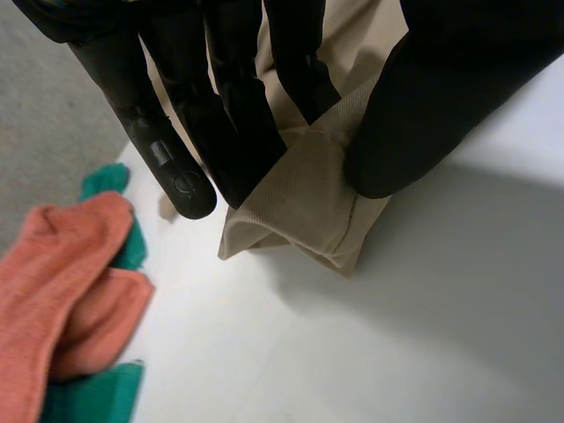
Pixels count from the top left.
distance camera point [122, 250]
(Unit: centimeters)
33.0 cm.
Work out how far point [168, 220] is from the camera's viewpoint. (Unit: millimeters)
Depth: 311 mm.
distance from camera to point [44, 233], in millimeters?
Approximately 357 mm.
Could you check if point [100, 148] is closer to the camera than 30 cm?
no
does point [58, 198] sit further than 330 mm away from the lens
yes
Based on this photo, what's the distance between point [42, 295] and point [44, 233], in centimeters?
About 9.6 cm, straight-line.
